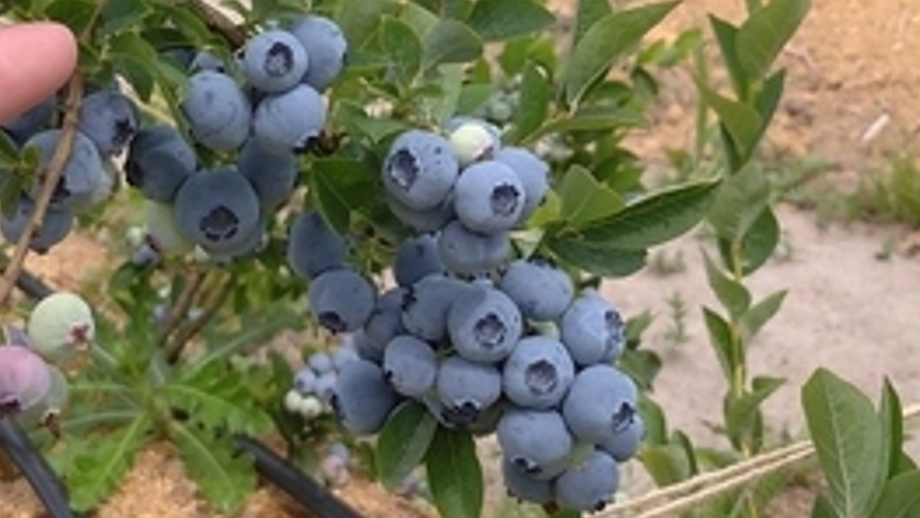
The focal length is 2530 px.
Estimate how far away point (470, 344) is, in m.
0.559
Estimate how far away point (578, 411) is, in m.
0.564
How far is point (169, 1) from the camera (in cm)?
58.3
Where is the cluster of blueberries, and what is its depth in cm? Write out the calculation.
Position in the image: (473, 323)
Endpoints: (379, 166), (613, 495)
Size in pixels = sqrt((613 - 379)^2 + (495 - 166)^2) = 404 px
True size ≈ 9.0 cm
Depth = focal length * true size / size in pixels = 2530 * 9.0 / 404 = 56.4 cm
